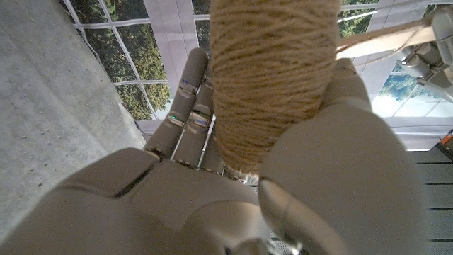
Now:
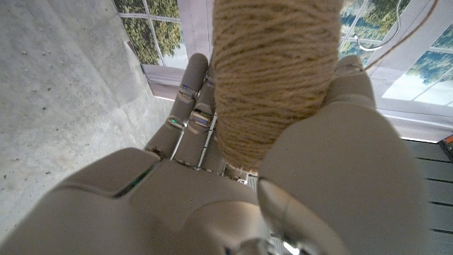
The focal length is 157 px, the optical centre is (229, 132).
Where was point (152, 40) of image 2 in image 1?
[144, 100]
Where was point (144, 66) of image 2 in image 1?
[138, 122]
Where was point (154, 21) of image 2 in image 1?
[145, 84]
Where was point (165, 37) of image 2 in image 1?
[156, 96]
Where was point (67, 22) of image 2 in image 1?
[65, 100]
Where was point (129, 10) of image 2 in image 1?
[122, 79]
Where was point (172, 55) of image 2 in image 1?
[163, 109]
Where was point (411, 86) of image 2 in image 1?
[387, 104]
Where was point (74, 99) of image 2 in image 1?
[70, 168]
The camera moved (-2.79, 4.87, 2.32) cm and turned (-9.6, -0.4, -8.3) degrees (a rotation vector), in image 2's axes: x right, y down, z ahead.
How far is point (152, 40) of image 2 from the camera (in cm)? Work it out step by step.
Same point in image 1: (144, 100)
Lens distortion: small, but non-square pixels can throw off triangulation
Depth by eye ≈ 66.6 cm
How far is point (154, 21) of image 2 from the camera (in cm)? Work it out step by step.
Same point in image 1: (145, 84)
Lens distortion: small, but non-square pixels can throw off triangulation
Depth by eye ≈ 60.9 cm
